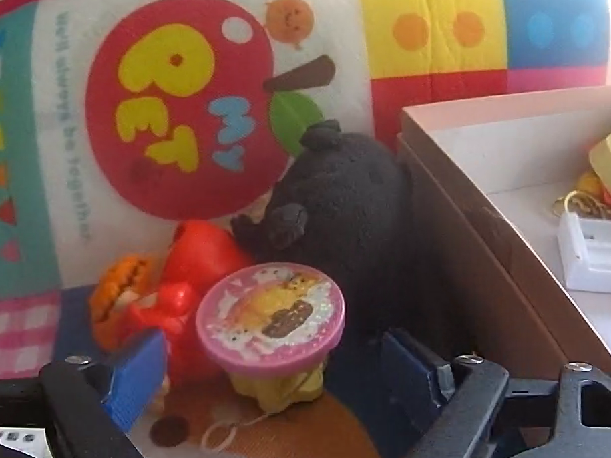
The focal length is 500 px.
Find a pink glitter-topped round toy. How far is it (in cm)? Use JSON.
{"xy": [271, 323], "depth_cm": 17.7}
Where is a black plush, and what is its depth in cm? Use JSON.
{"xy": [338, 211], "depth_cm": 20.0}
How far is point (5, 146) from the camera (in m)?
0.266
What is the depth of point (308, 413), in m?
0.189
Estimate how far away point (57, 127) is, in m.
0.268
